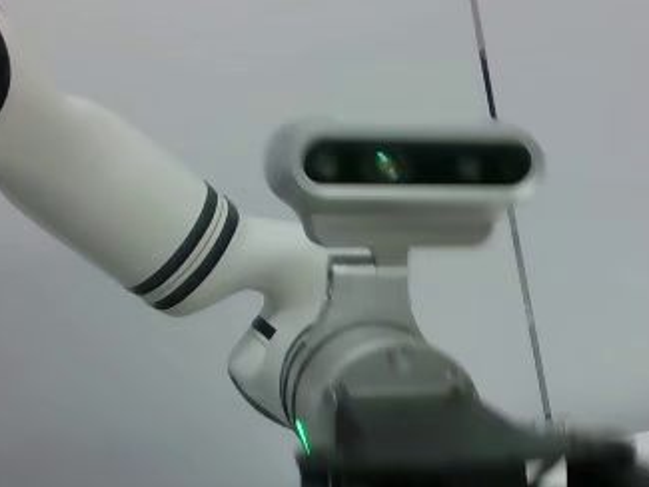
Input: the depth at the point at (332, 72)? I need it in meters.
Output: 0.800
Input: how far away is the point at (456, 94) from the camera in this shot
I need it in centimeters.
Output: 79.5
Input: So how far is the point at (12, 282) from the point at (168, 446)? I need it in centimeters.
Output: 15.3
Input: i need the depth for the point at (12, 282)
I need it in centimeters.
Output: 83.2
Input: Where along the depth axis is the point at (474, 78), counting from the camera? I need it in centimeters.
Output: 79.3
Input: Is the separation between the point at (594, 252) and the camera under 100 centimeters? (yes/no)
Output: yes
